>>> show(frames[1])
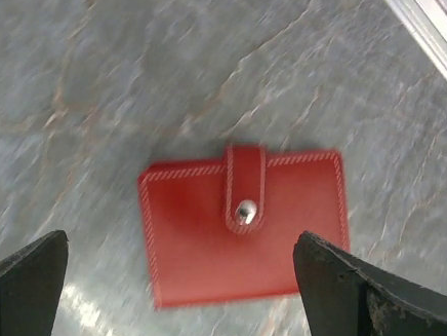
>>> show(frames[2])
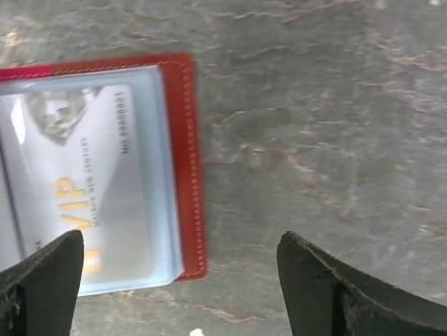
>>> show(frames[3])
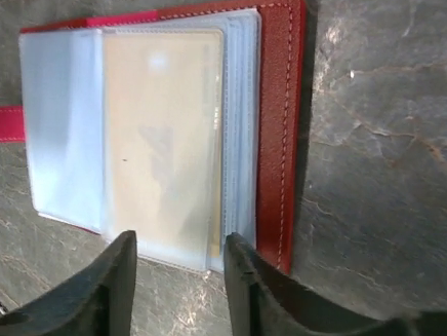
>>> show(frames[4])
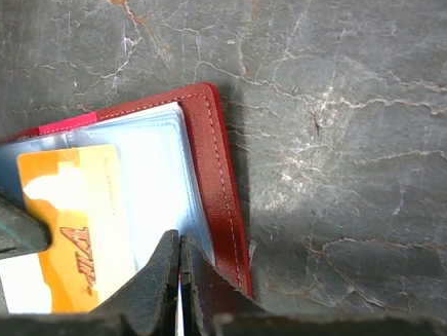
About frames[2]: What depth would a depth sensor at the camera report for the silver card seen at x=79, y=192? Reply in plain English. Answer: Seen from the camera, the silver card seen at x=79, y=192 lies at a depth of 6.4 inches.
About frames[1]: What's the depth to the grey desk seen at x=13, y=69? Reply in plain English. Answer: The depth of the grey desk seen at x=13, y=69 is 8.0 inches.
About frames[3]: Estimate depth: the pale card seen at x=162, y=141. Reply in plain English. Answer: The pale card seen at x=162, y=141 appears at a camera distance of 6.3 inches.
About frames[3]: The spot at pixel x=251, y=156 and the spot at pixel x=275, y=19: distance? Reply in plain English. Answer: Straight-line distance, the spot at pixel x=251, y=156 to the spot at pixel x=275, y=19: 1.8 inches.
